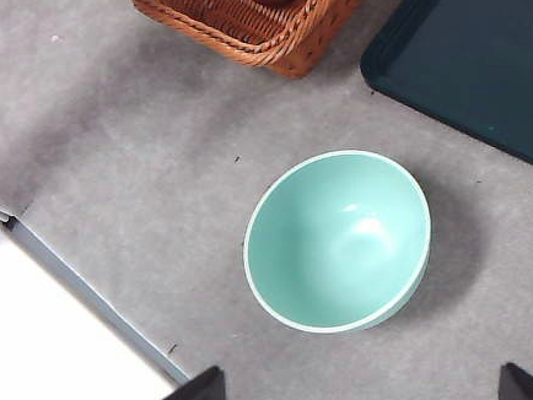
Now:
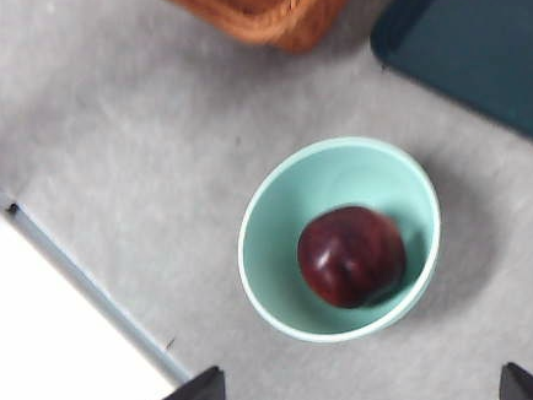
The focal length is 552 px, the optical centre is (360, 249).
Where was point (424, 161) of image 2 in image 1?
[413, 172]
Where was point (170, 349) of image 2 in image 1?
[171, 354]
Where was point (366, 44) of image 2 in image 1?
[357, 69]
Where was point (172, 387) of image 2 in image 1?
[173, 389]
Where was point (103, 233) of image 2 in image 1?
[106, 247]
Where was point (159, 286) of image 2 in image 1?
[161, 294]
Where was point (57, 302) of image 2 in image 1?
[60, 312]
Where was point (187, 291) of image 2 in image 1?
[188, 298]
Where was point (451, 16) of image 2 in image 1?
[433, 45]
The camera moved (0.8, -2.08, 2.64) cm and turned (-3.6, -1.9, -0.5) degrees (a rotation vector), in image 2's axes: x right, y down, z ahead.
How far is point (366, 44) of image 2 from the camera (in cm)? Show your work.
Match in image 1: (357, 69)
Lens distortion: small
Corrected for the turn = (357, 69) rotated by (3.6, 1.9, 0.5) degrees = (377, 30)
Disparity in y = 30 − 44 = -14 px
Pixels from centre = 30 − 249 = -219 px
Depth = (focal length × move down − pixels from centre × move ahead) / disparity = (552 × (-2.08) − (-219) × 2.64) / (-14) = (-1148.16 − (-578.16)) / (-14) = -570 / (-14) = 40.7 cm
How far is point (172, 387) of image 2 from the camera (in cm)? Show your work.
Match in image 1: (173, 389)
Lens distortion: small
Corrected for the turn = (173, 389) rotated by (3.6, 1.9, 0.5) degrees = (195, 350)
Disparity in y = 350 − 387 = -37 px
Pixels from centre = 350 − 249 = 101 px
Depth = (focal length × move down − pixels from centre × move ahead) / disparity = (552 × (-2.08) − 101 × 2.64) / (-37) = (-1148.16 − 266.64) / (-37) = -1414.8 / (-37) = 38.2 cm
